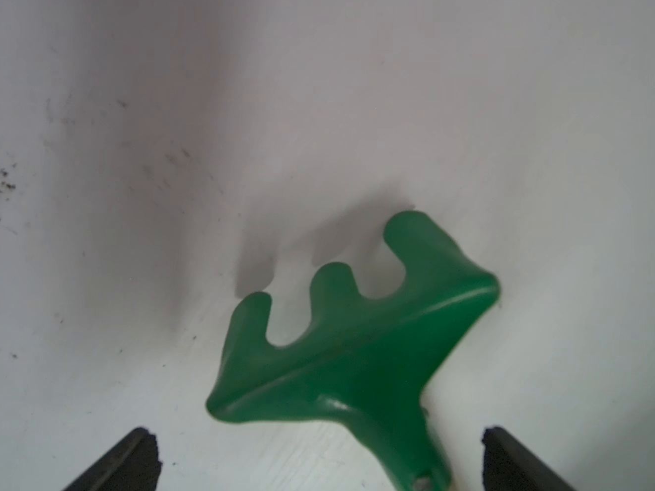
Which sits further from the lens, the rake at pixel column 351, row 350 or point column 74, row 247?
point column 74, row 247

Measure point column 551, row 76 to the rake at pixel column 351, row 350, straight line. In mm, please. Number only.
93

Depth-wise, which is further back, point column 315, row 89 or point column 197, row 383?
point column 197, row 383

Estimate the distance from the camera to point column 587, row 183. In mm, please. Number only.
106

